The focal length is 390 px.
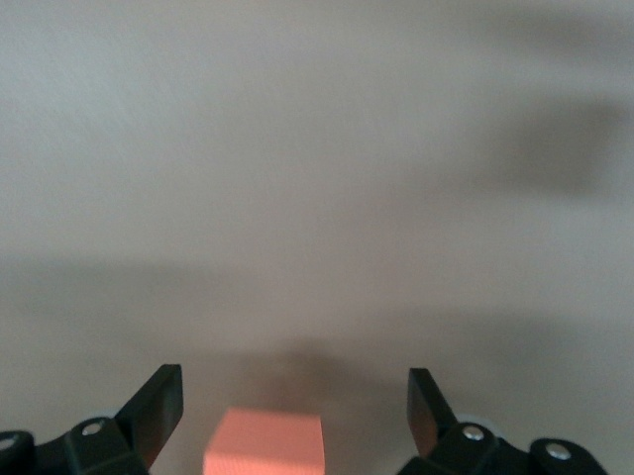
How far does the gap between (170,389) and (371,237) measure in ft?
0.462

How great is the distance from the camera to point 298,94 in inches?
8.90

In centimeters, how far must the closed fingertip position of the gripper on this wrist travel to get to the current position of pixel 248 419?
8.9

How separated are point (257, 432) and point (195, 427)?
0.161 ft

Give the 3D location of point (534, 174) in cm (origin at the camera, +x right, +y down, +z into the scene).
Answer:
(13.3, -4.2, 23.6)

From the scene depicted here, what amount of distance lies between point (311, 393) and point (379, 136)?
16.5cm

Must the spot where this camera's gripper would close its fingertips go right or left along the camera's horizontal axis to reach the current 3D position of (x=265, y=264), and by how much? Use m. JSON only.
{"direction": "left", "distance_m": 0.023}

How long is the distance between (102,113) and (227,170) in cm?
7.9

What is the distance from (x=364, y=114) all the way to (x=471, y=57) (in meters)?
0.073

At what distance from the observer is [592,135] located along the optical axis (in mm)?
236

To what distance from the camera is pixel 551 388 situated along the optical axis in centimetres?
25.0

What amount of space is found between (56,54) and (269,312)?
0.194m

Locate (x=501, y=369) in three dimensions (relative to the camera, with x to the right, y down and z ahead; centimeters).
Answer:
(11.8, 8.3, 24.7)

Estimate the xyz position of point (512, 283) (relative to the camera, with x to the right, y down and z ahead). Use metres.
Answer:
(0.122, 0.027, 0.242)

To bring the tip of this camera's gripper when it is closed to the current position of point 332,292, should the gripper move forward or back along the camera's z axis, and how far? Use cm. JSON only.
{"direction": "forward", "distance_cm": 7.3}

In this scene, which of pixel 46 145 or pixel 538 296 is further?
pixel 538 296

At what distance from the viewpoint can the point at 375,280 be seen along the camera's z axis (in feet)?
0.781

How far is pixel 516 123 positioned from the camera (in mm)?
233

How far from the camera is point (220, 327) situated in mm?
237

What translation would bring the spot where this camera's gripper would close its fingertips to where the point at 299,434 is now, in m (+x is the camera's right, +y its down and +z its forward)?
(-0.002, 0.051, 0.058)

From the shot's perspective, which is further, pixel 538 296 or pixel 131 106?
pixel 538 296

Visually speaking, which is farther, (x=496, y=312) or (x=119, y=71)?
(x=496, y=312)

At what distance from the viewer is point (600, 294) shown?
245mm

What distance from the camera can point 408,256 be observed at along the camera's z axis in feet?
0.780

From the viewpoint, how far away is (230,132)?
22.7cm
